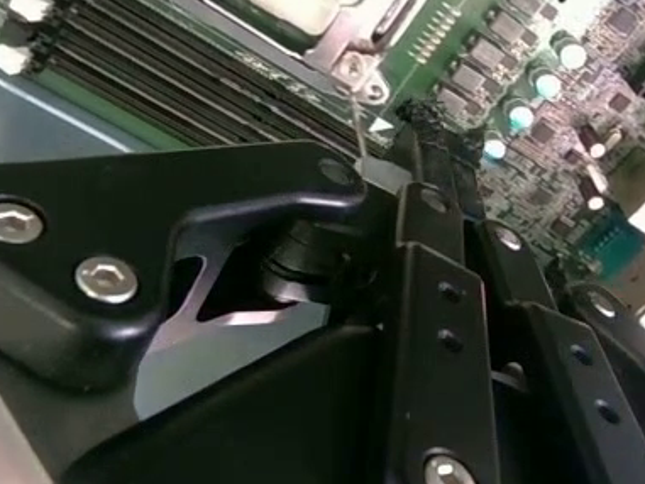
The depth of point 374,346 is 0.086 meters.
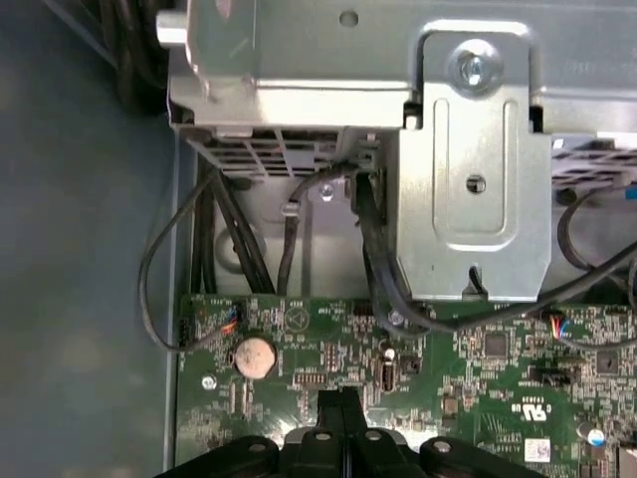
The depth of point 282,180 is 0.217 meters.
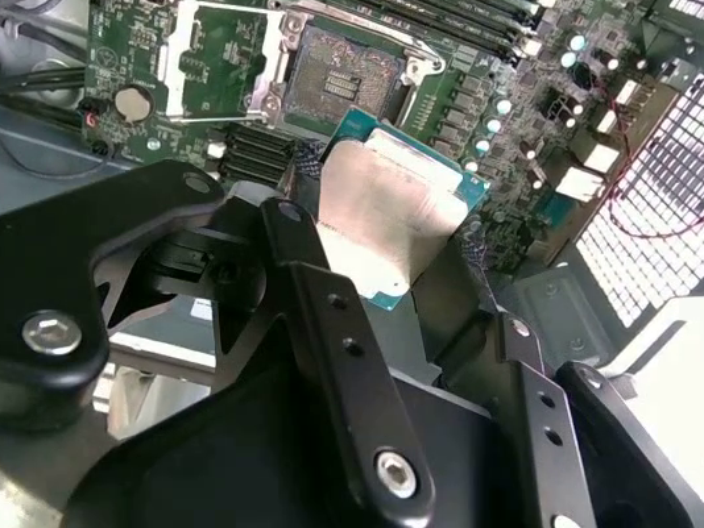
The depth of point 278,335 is 0.087 meters.
